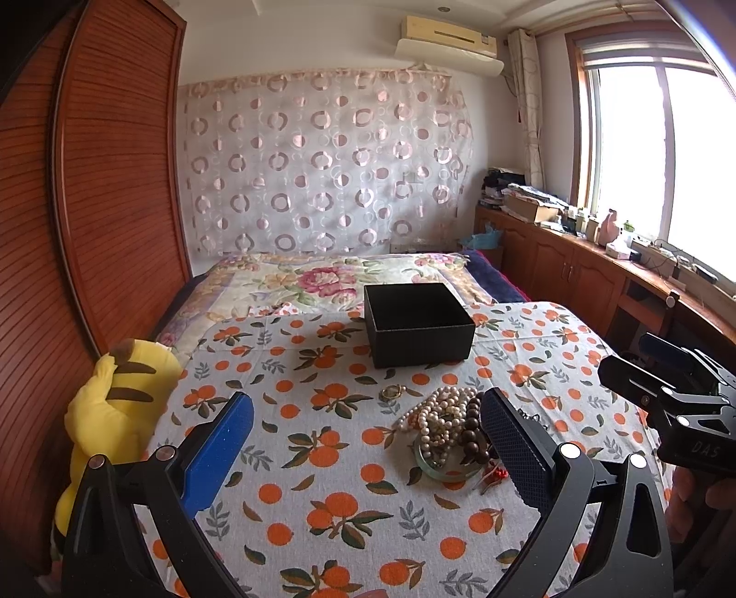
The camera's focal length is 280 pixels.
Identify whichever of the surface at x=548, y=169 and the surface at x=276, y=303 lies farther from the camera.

the surface at x=548, y=169

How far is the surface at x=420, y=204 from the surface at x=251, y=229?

approx. 4.4 ft

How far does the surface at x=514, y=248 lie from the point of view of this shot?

approx. 5.9 ft

